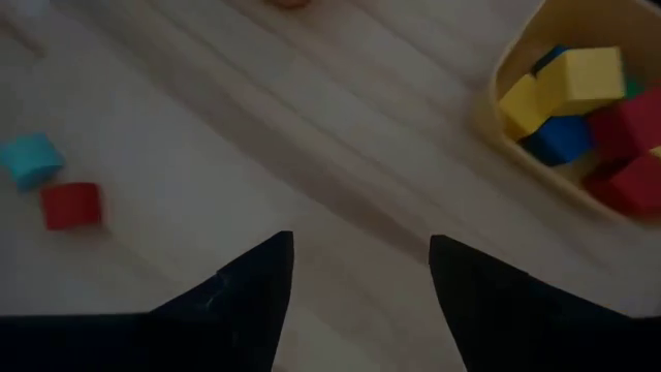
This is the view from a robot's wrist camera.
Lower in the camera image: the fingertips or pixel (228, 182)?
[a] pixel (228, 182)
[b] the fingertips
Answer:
b
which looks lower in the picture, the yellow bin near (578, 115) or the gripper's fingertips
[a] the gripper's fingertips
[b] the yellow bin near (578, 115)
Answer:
a
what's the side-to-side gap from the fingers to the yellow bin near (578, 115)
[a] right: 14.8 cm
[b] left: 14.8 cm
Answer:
a
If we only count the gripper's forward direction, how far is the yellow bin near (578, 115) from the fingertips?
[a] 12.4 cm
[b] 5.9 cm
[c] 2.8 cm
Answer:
a
